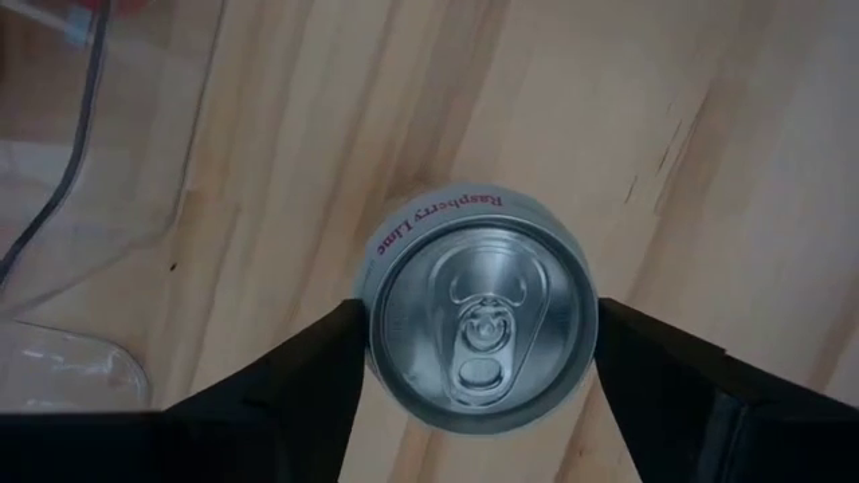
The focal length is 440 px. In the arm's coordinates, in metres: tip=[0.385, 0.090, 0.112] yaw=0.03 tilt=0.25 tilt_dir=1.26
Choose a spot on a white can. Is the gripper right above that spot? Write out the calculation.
White can: pixel (479, 319)
Going straight down, the gripper lands at: (472, 321)
Gap right in the image ≈ 0.001 m
Gap up in the image ≈ 0.002 m
Image right, in the arm's axes = (cos(yaw), sin(yaw)) = (cos(0.03), sin(0.03)) = (1.000, 0.030)
Image up, in the arm's axes = (-sin(yaw), cos(yaw)) = (-0.030, 1.000)
Move = gap right × image right + gap up × image up = 0.001 × (1.000, 0.030) + 0.002 × (-0.030, 1.000) = (0.001, 0.002) m
Target = tip + move = (0.385, 0.090) + (0.001, 0.002) = (0.386, 0.092) m
Length of the move = √(0.001² + 0.002²) = 0.002 m
Lined up (within 0.02 m)? 0.002 < 0.02, so yes
